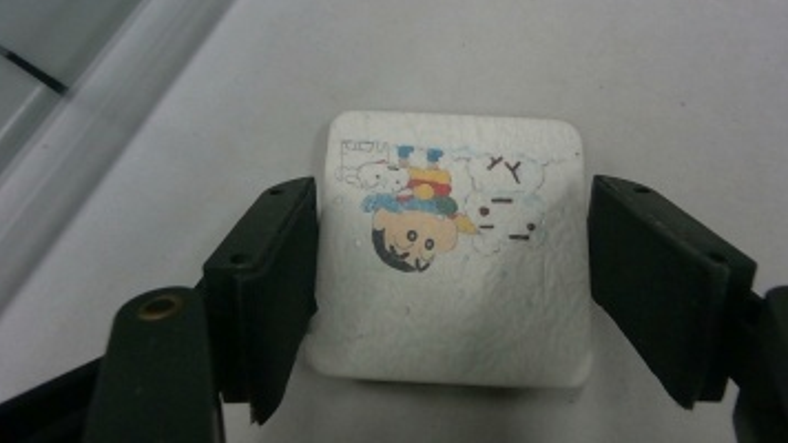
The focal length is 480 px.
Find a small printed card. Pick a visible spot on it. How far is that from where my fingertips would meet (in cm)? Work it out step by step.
Where the fingertips would meet: at (454, 209), depth ~ 11.4 cm
Small printed card: at (454, 280), depth ~ 8.8 cm
Ahead = object depth - fingertip depth = 8.8 - 11.4 = -2.6 cm
Right of the fingertips ~ -0.2 cm
Down from the fingertips ~ 1.1 cm
Total distance = sqrt(ahead**2 + right**2 + down**2) = sqrt((-2.6)**2 + (-0.2)**2 + 1.1**2) = 2.8 cm
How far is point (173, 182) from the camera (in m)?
0.12
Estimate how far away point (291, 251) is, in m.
0.08
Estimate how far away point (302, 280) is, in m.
0.08
